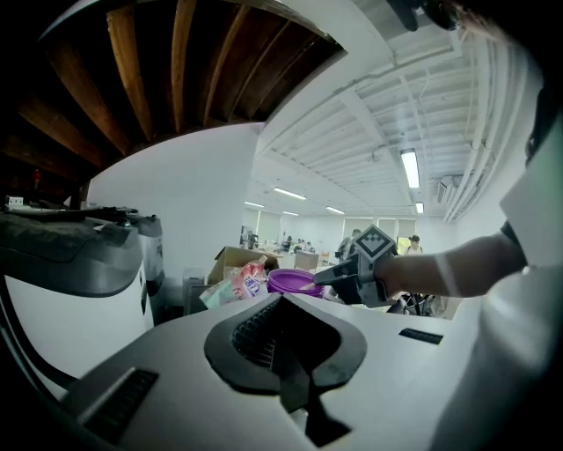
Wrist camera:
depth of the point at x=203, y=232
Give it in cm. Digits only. 130
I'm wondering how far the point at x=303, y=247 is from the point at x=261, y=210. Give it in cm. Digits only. 213
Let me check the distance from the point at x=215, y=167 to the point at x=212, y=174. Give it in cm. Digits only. 9
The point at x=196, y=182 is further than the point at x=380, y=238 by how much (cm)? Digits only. 96
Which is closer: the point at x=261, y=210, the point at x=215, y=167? point at x=215, y=167
